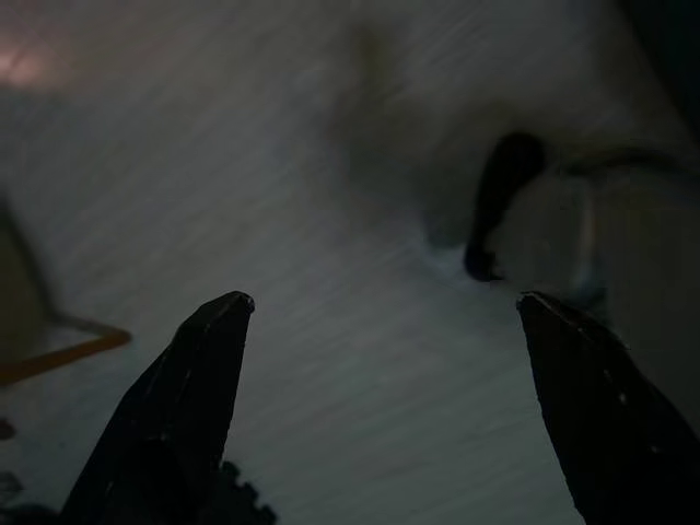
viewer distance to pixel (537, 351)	102 millimetres
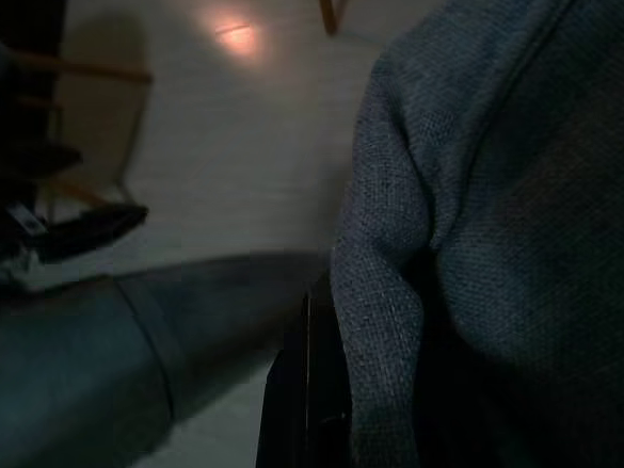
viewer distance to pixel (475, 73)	72 millimetres
